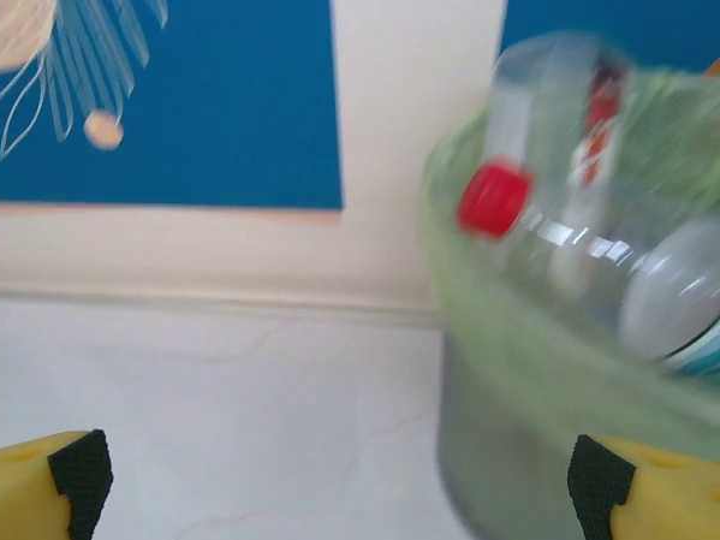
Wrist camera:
range to the red-capped bottle seen at <497, 199> from gripper tips: 14.3 centimeters
